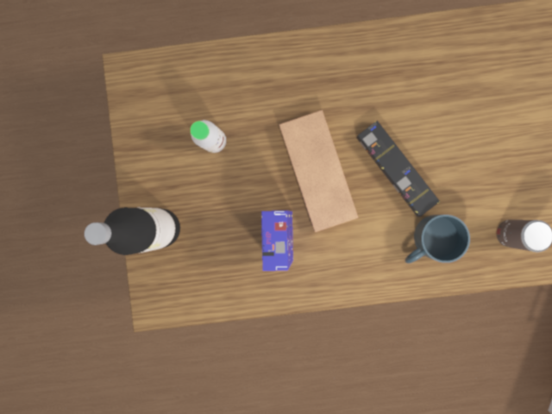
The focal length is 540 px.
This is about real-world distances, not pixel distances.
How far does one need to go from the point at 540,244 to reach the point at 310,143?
0.43m

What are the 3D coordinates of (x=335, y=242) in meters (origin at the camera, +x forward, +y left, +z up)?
(1.018, -0.115, -0.068)

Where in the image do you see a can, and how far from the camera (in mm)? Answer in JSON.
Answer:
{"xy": [525, 235], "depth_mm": 859}

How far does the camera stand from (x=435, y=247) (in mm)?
998

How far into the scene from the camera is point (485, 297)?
1.79 m

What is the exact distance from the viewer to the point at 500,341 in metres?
1.79

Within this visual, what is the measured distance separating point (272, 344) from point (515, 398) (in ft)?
2.79

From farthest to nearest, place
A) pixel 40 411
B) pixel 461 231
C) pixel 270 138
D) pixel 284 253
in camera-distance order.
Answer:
pixel 40 411 > pixel 270 138 > pixel 461 231 > pixel 284 253

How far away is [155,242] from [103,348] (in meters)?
1.16

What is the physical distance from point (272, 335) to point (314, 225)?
96.5 cm

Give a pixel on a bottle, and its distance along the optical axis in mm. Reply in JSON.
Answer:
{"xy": [134, 230], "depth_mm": 828}

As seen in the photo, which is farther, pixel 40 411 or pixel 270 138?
pixel 40 411

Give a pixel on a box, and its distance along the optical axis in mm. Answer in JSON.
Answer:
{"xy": [318, 171], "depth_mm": 983}

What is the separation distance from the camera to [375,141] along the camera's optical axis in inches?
38.50

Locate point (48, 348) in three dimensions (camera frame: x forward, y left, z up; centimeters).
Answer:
(191.7, 79.0, -49.1)

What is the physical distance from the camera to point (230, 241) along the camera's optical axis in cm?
103.4

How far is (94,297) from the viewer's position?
1.91 m

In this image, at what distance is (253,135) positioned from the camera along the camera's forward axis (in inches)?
40.69

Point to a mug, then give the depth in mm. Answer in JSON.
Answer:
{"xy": [440, 239], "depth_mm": 997}

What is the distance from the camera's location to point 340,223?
97.9cm

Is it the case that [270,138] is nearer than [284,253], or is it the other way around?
[284,253]
